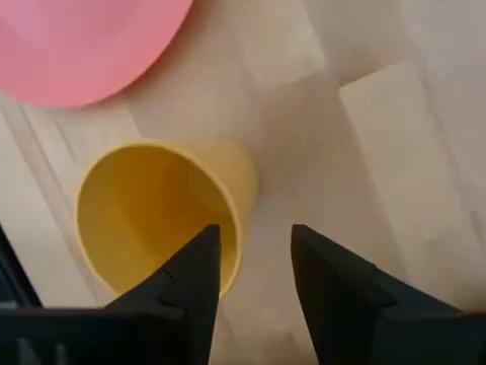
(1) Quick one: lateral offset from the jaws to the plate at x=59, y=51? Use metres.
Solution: left: 0.134 m
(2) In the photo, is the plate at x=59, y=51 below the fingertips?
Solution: no
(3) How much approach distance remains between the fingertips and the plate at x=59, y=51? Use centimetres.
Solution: approx. 16.2 cm
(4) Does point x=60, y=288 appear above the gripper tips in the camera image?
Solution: no
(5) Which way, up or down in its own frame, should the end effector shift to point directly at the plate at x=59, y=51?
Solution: up
